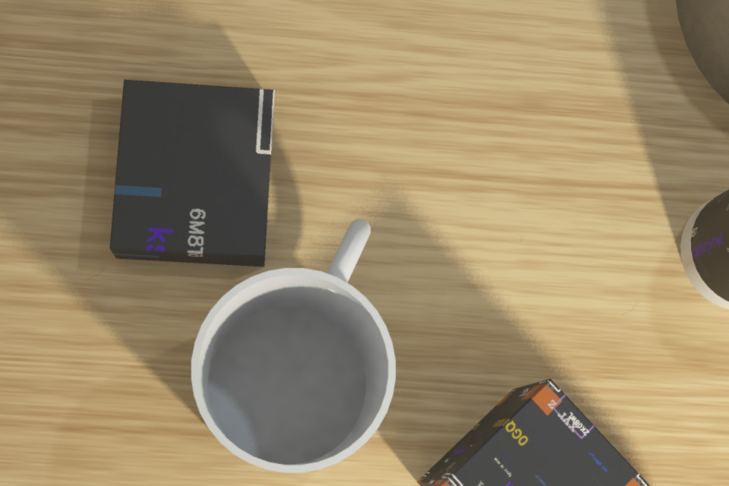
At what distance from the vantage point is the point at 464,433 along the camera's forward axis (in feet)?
1.915

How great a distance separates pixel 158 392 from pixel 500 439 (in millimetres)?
173

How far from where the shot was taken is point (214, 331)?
20.09 inches

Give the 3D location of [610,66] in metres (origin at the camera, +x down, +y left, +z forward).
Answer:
(-0.094, -0.131, 0.627)

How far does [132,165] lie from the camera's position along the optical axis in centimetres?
56.4

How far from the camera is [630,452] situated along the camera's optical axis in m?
0.590

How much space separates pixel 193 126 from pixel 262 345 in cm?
11.2

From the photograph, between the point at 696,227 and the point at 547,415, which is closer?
the point at 547,415

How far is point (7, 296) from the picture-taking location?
576 mm

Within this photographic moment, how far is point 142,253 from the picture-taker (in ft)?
1.853

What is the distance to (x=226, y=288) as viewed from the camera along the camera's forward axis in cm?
58.6

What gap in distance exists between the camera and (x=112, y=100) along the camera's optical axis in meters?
0.599

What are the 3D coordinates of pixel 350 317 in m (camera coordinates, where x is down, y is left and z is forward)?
(0.034, 0.006, 0.535)

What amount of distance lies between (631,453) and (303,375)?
169 mm

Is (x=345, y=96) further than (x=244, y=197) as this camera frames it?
Yes

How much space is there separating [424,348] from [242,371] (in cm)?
9.1

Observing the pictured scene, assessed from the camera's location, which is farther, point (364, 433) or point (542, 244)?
point (542, 244)
